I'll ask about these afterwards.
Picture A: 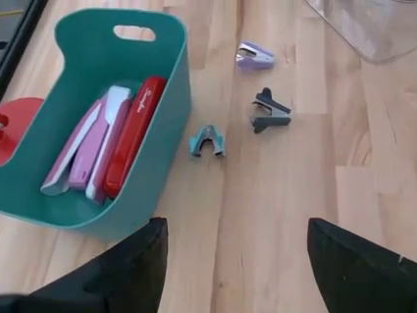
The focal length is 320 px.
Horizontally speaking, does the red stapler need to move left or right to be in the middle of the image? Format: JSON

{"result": "right"}

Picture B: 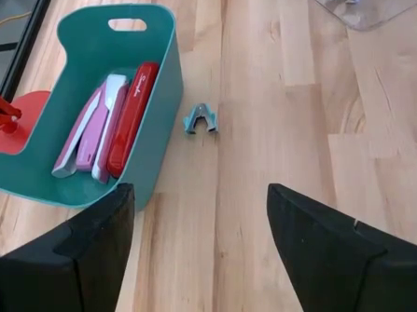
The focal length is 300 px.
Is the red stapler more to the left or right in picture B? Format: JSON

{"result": "left"}

